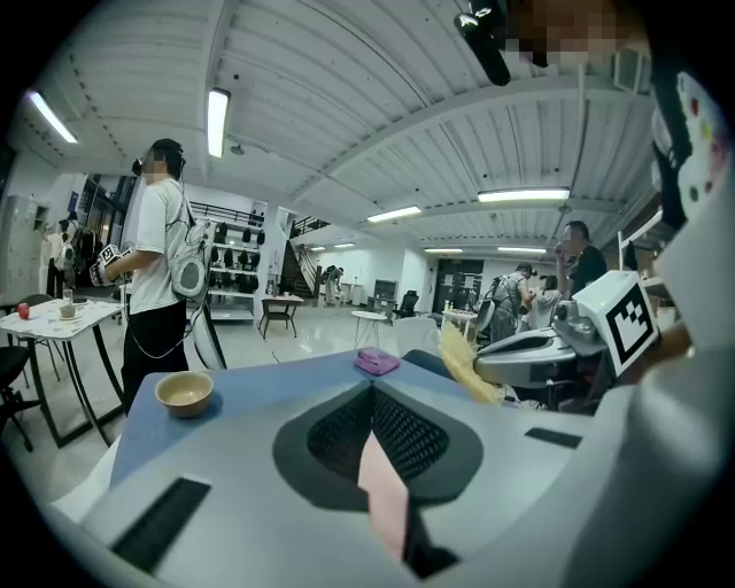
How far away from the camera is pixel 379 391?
9.7 cm

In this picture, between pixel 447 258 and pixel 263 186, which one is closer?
pixel 263 186

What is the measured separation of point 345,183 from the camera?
263.0cm

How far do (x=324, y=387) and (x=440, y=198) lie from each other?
328.8cm

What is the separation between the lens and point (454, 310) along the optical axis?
318.8cm

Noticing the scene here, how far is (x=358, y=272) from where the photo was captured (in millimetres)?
4617

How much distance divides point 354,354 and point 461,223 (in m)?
3.837

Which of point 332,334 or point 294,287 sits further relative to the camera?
point 294,287

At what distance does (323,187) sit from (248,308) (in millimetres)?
2724

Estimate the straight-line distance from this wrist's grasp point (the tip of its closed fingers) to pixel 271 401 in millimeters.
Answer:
344

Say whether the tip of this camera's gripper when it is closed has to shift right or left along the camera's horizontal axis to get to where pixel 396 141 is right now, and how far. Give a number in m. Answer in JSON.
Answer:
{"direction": "right", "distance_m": 0.341}

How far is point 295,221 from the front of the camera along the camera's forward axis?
14.696ft

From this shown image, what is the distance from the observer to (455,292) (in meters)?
4.492

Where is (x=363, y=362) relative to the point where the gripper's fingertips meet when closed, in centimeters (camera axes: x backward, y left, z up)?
(-43.7, 1.8, -17.2)

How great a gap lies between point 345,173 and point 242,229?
6.370 ft

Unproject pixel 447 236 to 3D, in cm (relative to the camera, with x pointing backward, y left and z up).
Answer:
(-422.8, -213.8, 154.1)

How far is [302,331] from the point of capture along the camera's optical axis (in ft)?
9.857

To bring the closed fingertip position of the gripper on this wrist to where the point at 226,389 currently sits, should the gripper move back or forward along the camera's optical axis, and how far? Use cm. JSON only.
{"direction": "forward", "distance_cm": 18.7}

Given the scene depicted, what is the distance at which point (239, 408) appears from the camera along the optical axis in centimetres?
26.3

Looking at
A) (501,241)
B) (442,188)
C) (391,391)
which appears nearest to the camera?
(391,391)

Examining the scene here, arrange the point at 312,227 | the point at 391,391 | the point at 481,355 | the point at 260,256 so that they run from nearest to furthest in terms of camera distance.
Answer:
the point at 391,391 → the point at 481,355 → the point at 260,256 → the point at 312,227

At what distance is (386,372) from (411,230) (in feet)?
13.880

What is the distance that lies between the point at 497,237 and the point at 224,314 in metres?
6.117

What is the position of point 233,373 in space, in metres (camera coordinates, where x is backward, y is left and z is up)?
(-0.361, 0.344, -0.208)

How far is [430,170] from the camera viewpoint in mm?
2033

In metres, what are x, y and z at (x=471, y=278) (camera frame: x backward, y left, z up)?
(-4.269, -2.836, 0.420)

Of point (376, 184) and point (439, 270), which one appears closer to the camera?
point (376, 184)
